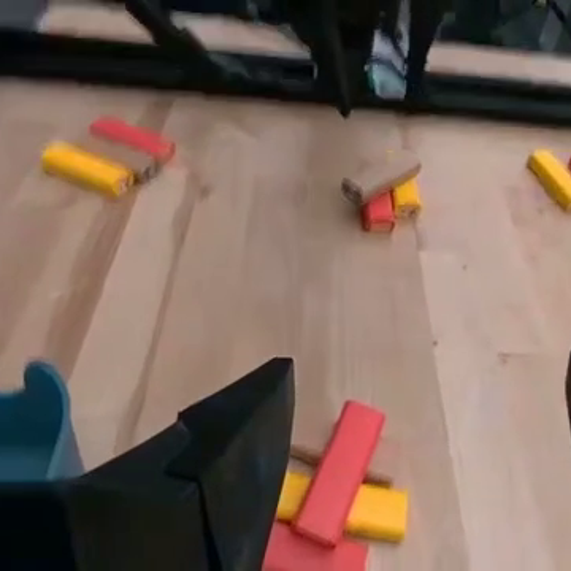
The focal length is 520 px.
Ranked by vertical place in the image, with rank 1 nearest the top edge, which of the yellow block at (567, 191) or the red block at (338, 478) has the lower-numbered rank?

The yellow block

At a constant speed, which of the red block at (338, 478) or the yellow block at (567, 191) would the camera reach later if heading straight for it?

The yellow block

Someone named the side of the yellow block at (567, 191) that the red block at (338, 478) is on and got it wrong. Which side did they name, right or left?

Right

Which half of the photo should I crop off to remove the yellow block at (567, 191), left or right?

Right

